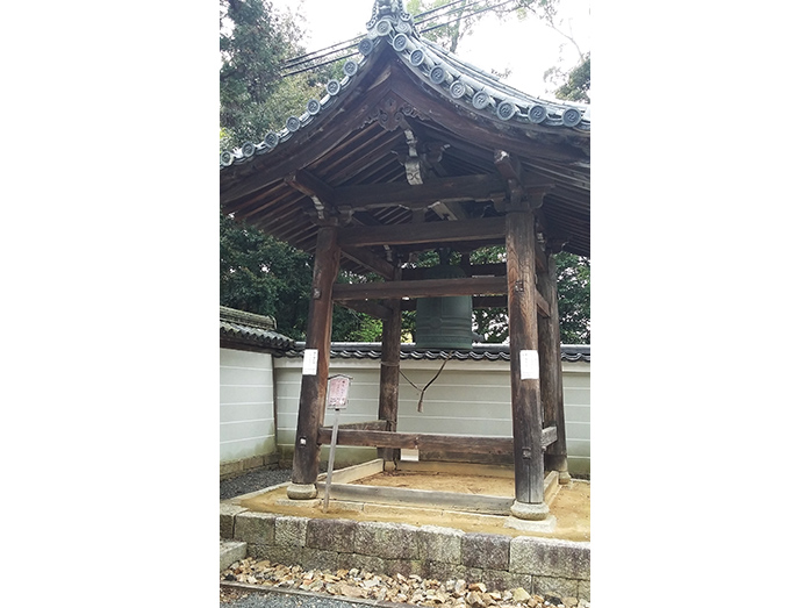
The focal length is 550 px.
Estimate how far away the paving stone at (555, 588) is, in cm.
356.4
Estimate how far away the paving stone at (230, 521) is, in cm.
436.3
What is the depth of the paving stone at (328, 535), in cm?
408.6
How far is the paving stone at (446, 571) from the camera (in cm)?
378.9
